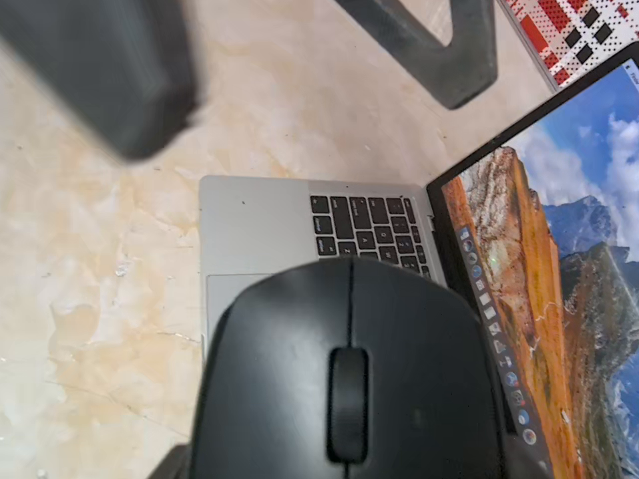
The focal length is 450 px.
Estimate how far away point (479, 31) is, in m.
0.115
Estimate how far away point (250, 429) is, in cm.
7.8
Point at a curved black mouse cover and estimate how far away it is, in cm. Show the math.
Pixel: (346, 468)
Opposite edges: (192, 442), (499, 442)
Apparent size = 499 − 192 = 307 px
Actual size ≈ 5.4 cm
Depth = focal length × actual size / apparent size = 450 × 5.4 / 307 = 7.9 cm
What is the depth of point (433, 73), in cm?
12.5
